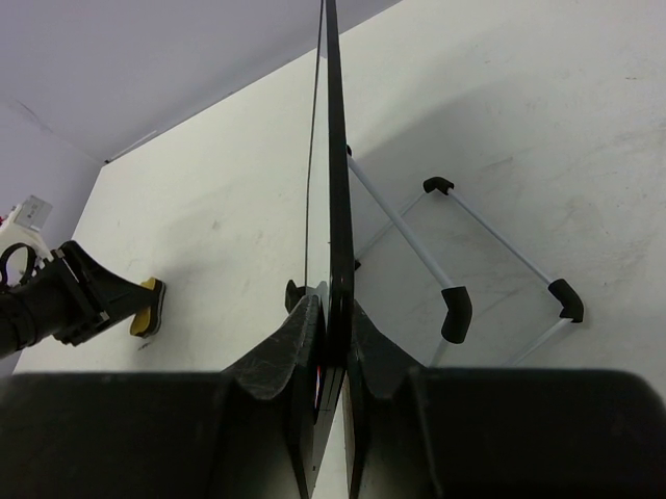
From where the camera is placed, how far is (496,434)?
0.030 m

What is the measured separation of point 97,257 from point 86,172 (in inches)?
13.00

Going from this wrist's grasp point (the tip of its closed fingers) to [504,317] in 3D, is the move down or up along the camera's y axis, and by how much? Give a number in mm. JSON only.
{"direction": "down", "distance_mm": 27}

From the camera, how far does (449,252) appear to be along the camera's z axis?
1.019ft

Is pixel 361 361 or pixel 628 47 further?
pixel 628 47

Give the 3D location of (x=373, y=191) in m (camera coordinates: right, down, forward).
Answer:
(0.040, -0.053, 0.387)

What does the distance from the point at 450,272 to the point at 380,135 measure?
0.179 meters

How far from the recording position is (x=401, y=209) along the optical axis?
0.357 metres

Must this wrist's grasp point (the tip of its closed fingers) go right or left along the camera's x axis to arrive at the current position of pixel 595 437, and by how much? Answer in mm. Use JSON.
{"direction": "right", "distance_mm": 23}

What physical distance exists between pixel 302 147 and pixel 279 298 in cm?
19.4

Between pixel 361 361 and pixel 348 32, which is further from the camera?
pixel 348 32

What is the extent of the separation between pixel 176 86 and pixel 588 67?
66.0 cm

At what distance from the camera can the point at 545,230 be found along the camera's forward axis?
27.4 centimetres

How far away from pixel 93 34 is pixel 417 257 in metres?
0.659

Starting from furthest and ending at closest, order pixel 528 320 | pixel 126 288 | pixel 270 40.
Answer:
1. pixel 270 40
2. pixel 126 288
3. pixel 528 320

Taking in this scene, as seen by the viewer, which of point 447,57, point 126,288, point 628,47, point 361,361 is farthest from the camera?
point 126,288

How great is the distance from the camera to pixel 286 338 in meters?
0.100

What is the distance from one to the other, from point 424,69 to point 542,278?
10.38 inches

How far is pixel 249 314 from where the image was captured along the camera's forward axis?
413mm

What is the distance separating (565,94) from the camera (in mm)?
311

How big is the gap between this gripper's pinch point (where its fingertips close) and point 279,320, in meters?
0.243

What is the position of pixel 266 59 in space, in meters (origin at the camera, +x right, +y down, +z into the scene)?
(-0.103, -0.305, 0.659)

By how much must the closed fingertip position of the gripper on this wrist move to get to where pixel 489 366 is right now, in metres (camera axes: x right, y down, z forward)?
(0.104, 0.057, 0.111)

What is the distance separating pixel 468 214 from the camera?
1.033 ft

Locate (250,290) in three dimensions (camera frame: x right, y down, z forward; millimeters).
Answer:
(-84, 44, 427)

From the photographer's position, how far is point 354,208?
39.1 centimetres

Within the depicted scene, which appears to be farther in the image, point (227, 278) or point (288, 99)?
point (288, 99)
